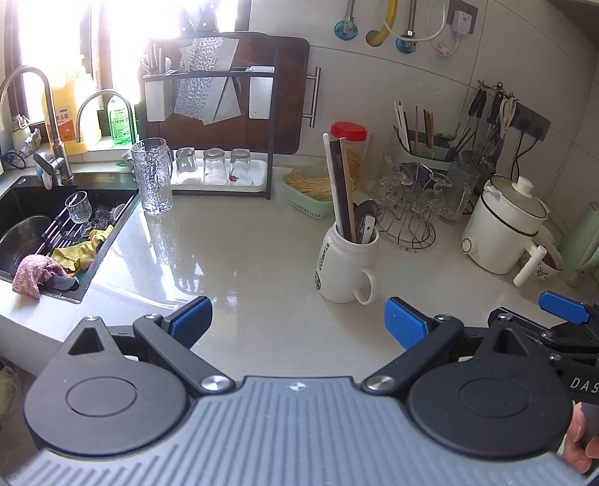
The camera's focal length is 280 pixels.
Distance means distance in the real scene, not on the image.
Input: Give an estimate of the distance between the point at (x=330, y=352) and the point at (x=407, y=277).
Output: 0.230 metres
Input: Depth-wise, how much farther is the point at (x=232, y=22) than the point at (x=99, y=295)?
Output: 0.125 metres
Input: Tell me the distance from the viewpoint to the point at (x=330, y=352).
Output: 0.386 metres
